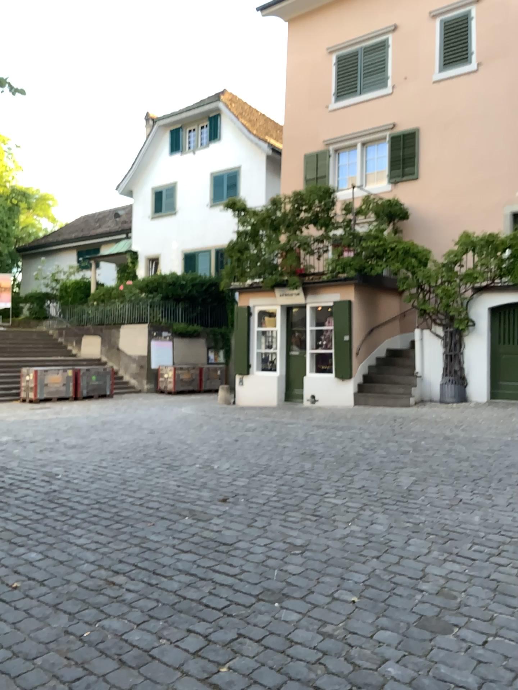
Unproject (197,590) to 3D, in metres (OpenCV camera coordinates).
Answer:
(-0.34, 1.40, 3.19)

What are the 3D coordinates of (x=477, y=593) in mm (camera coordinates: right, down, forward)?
(1200, 1398, 3156)

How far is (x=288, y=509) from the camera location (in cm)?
471

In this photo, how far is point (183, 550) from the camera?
3.81m

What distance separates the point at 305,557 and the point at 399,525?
96 cm

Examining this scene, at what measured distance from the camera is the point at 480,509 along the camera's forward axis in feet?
15.1

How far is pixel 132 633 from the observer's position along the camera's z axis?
2734 millimetres

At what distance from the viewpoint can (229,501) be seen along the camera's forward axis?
4.94 meters

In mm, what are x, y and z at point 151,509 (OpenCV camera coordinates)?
(-870, 1402, 4703)

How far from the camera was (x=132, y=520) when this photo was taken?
4430 mm

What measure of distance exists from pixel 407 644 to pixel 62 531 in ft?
8.63

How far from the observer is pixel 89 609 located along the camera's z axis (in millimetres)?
2982

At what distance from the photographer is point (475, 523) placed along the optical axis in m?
4.29

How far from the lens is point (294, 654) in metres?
2.53
